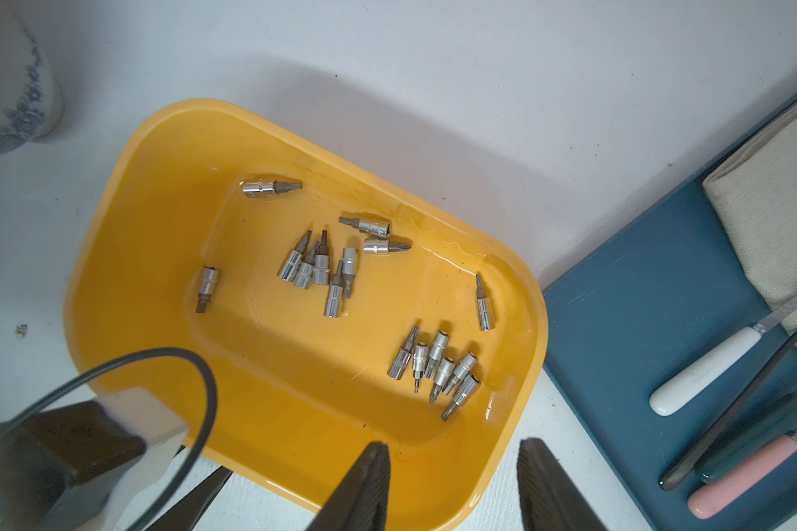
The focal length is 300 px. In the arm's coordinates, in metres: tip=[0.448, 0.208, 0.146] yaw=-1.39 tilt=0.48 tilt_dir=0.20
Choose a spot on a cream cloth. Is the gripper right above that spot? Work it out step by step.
Cream cloth: pixel (775, 188)
Going straight down, the gripper lands at: (432, 353)
Offset right in the picture ≈ 0.223 m
Offset up in the picture ≈ 0.109 m
Picture right, in the arm's axes = (cos(yaw), sin(yaw)) = (cos(-1.39), sin(-1.39)) = (0.180, -0.984)
Picture up, in the arm's axes = (-sin(yaw), cos(yaw)) = (0.984, 0.180)
Move = offset right * picture right + offset up * picture up = 0.223 * (0.180, -0.984) + 0.109 * (0.984, 0.180) = (0.147, -0.200) m
Goal = tip + move = (0.448, 0.208) + (0.147, -0.200) = (0.595, 0.008) m
Length of the move = sqrt(0.147^2 + (-0.200)^2) = 0.248 m
Lined up (within 0.02 m)? 0.248 >= 0.02, so no
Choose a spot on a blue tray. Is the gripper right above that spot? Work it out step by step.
Blue tray: pixel (659, 294)
Going straight down, the gripper lands at: (432, 353)
Offset right in the picture ≈ 0.166 m
Offset up in the picture ≈ 0.042 m
Picture right, in the arm's axes = (cos(yaw), sin(yaw)) = (cos(-1.39), sin(-1.39)) = (0.180, -0.984)
Picture up, in the arm's axes = (-sin(yaw), cos(yaw)) = (0.984, 0.180)
Move = offset right * picture right + offset up * picture up = 0.166 * (0.180, -0.984) + 0.042 * (0.984, 0.180) = (0.071, -0.156) m
Goal = tip + move = (0.448, 0.208) + (0.071, -0.156) = (0.519, 0.052) m
Length of the move = sqrt(0.071^2 + (-0.156)^2) = 0.171 m
Lined up (within 0.02 m)? 0.171 >= 0.02, so no
